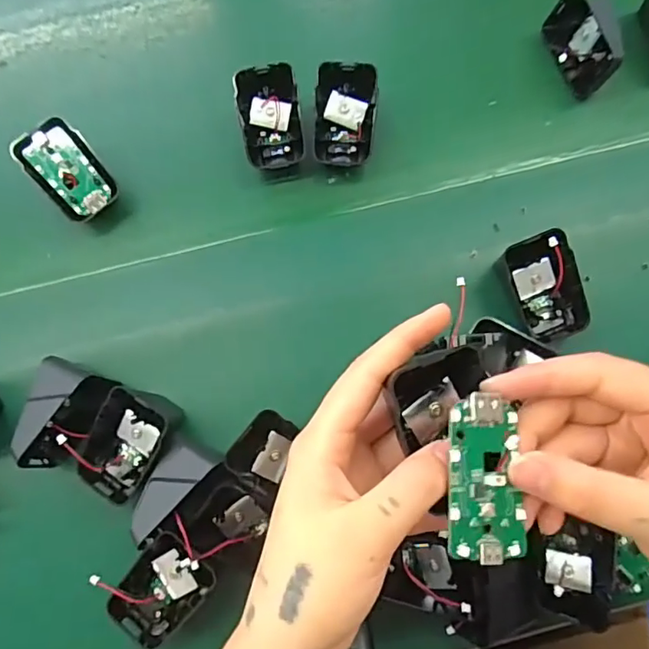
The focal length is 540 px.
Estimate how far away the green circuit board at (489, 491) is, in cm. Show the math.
Opposite edges: (488, 393), (487, 566)
Actual size: about 6.9 cm
Size in the image = sqrt((488 - 487)^2 + (566 - 393)^2) = 173 px
Depth = focal length * actual size / size in the image = 540 * 6.9 / 173 = 21.5 cm
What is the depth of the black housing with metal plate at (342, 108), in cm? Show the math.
Opposite edges: (348, 63), (342, 167)
Actual size: about 7.6 cm
Size in the image = sqrt((348 - 342)^2 + (167 - 63)^2) = 104 px
Depth = focal length * actual size / size in the image = 540 * 7.6 / 104 = 39.5 cm
